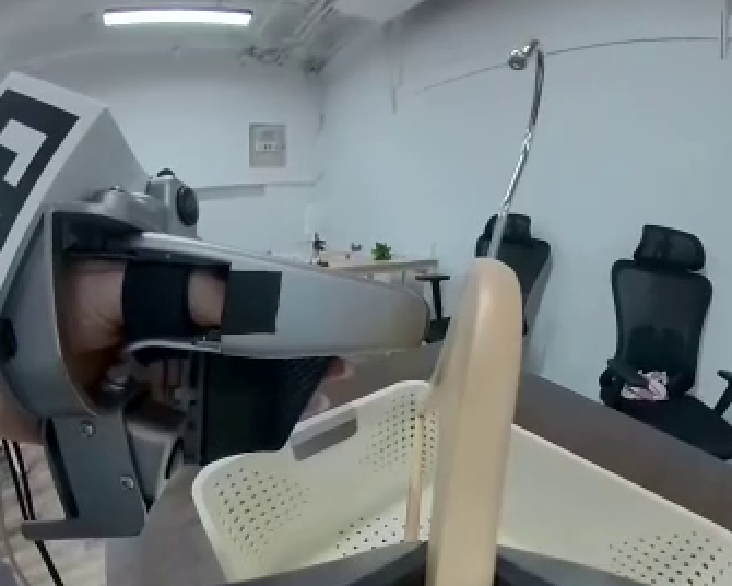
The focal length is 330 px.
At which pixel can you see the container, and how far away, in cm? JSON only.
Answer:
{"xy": [634, 514], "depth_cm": 16.7}

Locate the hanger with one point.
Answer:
(470,482)

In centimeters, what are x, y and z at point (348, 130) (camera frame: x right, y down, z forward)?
(-26.0, -191.8, 401.0)

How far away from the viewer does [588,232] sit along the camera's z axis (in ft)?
5.25

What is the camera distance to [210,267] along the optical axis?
11.0 cm

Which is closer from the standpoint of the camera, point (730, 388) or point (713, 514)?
point (713, 514)

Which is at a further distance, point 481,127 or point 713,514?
point 481,127

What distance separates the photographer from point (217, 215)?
446.0 centimetres

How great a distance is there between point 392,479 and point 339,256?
2245mm

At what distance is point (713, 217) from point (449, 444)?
1810mm

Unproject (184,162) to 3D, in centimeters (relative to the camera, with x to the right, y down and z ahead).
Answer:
(-222.9, -163.3, 409.0)

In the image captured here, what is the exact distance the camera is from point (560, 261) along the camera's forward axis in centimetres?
177.3

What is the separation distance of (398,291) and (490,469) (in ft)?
0.25

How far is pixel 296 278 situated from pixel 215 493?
0.23 metres

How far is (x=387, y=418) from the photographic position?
13.78 inches

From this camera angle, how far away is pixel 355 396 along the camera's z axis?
0.64 metres

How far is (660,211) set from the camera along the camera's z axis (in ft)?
4.07

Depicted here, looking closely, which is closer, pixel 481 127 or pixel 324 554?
pixel 324 554

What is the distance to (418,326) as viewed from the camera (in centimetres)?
13.0
